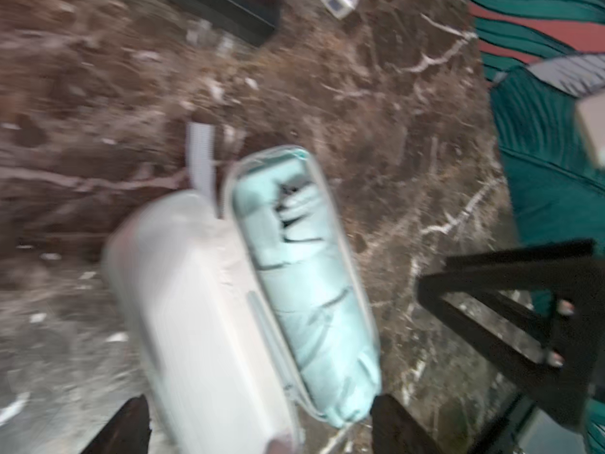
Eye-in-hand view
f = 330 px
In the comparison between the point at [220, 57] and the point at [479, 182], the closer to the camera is the point at [220, 57].
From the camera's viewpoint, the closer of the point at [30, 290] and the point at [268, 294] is the point at [30, 290].
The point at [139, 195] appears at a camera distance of 18.0 centimeters.
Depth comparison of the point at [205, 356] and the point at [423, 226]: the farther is the point at [423, 226].
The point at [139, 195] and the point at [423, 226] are 28.0 centimeters apart.
